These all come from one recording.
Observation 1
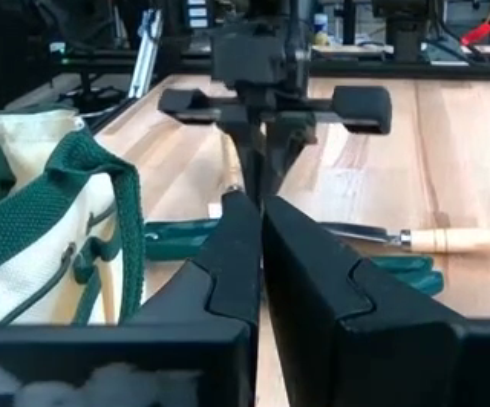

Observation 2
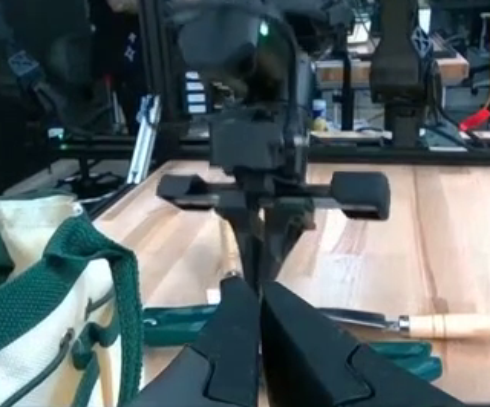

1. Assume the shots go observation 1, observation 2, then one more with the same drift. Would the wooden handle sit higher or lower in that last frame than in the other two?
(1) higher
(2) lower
(2)
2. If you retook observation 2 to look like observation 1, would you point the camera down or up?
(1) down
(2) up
(1)
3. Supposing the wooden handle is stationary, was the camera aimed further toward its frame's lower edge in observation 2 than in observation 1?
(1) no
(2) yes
(1)
